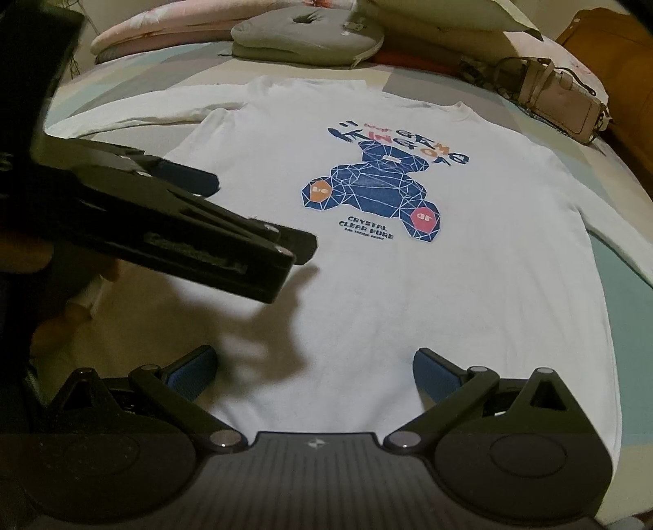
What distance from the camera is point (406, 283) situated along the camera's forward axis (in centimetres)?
17.3

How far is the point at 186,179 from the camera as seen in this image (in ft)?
0.65

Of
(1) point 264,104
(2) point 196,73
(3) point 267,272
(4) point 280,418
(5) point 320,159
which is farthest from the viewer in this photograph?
(2) point 196,73

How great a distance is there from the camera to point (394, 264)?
0.593 ft

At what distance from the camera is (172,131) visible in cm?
28.9

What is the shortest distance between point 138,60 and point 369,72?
0.73m

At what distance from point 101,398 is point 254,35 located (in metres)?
0.65

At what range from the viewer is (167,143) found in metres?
0.27

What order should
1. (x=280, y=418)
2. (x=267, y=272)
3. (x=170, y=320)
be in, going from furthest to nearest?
(x=170, y=320)
(x=280, y=418)
(x=267, y=272)

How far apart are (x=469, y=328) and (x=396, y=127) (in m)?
0.25

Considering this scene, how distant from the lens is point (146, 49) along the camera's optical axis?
2.449 ft

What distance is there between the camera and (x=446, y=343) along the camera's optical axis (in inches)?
5.89

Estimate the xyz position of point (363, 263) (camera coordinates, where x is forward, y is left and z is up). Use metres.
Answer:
(0.180, -0.028, 0.010)

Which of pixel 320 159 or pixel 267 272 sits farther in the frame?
pixel 320 159

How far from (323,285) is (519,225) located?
180 mm

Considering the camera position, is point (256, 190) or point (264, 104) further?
point (264, 104)

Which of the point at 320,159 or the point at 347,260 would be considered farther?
the point at 320,159

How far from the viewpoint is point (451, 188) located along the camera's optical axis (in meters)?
0.23

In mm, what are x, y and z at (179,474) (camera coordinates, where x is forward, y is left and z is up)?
(43, 25, -35)

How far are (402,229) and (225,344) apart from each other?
0.444 feet

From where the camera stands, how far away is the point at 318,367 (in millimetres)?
140

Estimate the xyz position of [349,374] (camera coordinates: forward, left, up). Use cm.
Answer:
(13.9, -1.6, -4.5)

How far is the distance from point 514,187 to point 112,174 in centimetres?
31.9
